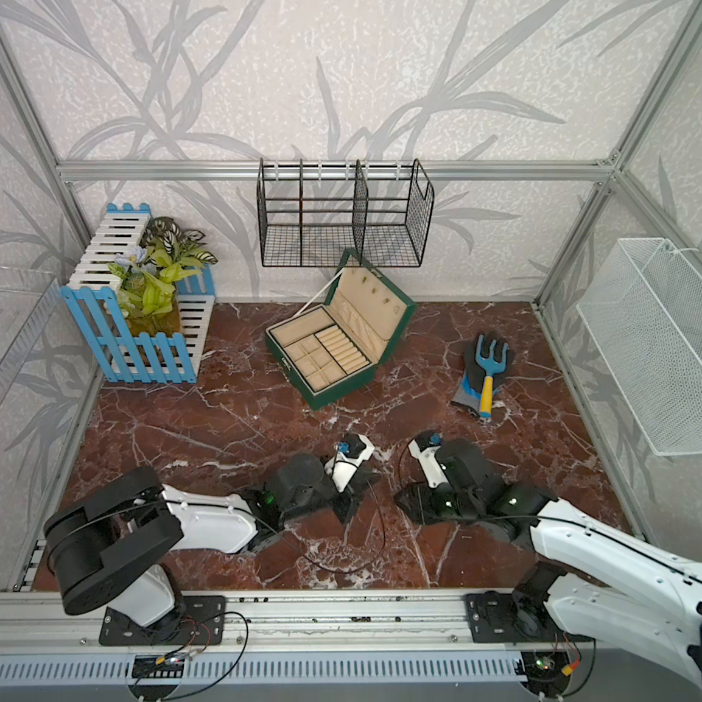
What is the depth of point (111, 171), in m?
0.956
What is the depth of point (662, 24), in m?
0.778
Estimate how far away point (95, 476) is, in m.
0.919
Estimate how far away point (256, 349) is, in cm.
112.8
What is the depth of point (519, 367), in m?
1.089
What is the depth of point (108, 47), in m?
0.800
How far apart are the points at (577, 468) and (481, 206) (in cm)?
61.5
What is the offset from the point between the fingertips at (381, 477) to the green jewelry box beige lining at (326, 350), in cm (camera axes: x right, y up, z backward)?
-8.8, 21.8, -25.5
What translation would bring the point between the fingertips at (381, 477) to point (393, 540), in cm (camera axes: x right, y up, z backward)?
2.8, -13.2, -4.0
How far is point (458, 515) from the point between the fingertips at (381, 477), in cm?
14.7
